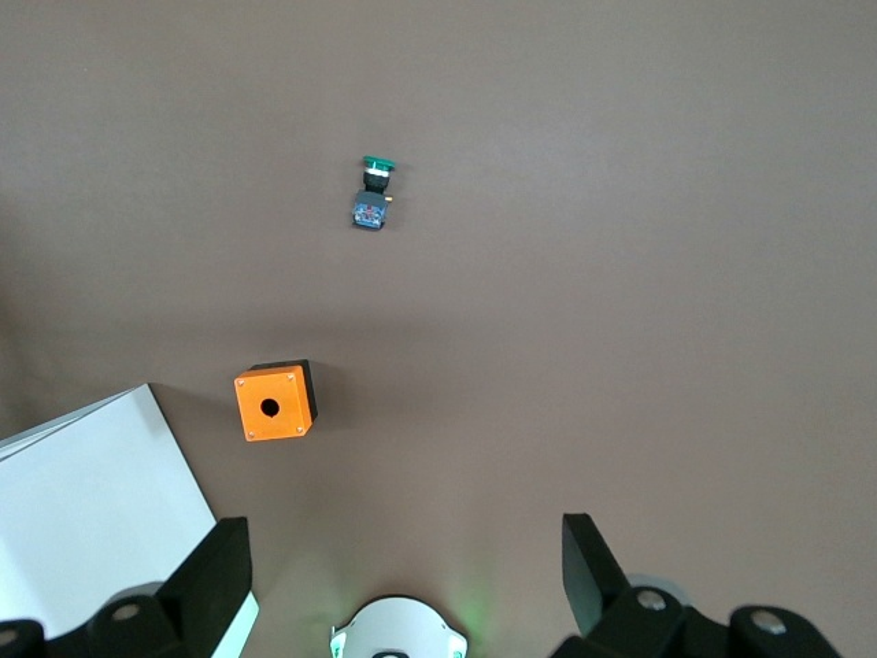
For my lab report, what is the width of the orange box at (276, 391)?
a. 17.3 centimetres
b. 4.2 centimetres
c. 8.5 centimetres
c
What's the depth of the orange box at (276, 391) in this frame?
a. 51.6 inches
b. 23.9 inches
b
